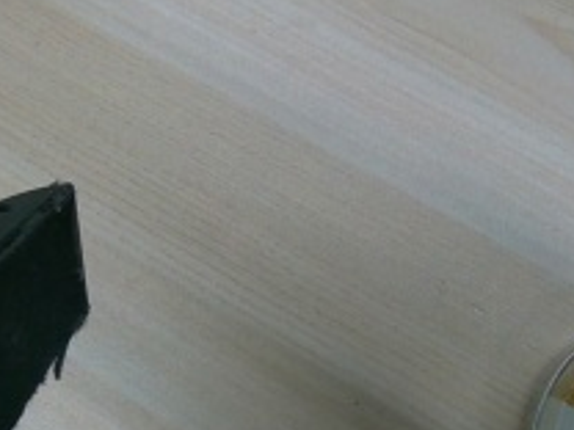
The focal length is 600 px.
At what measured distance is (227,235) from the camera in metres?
0.161

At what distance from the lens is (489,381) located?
148 mm

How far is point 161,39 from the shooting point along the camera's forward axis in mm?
178

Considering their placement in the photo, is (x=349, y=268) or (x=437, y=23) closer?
(x=349, y=268)

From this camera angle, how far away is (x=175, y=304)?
0.511 feet

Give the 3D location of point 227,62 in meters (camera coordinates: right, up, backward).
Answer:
(-0.017, 0.045, -0.175)

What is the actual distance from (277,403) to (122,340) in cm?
4.2

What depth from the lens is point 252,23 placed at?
0.179 m

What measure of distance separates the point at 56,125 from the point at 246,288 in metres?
0.072

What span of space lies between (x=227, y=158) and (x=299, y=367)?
0.194ft

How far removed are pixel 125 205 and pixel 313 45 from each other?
0.234 ft

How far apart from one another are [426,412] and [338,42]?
0.344ft

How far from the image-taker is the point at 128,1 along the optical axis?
183 mm

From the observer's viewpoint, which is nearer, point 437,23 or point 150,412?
point 150,412

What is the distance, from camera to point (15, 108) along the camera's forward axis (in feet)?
0.569

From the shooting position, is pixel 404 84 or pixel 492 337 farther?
pixel 404 84

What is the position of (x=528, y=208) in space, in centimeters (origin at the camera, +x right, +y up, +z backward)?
(6.5, 0.2, -16.0)

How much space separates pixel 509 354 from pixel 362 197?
0.177 feet

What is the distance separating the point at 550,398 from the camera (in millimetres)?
129

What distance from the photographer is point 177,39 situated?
0.178 m

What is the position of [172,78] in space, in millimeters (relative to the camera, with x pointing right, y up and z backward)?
(-33, 40, -174)
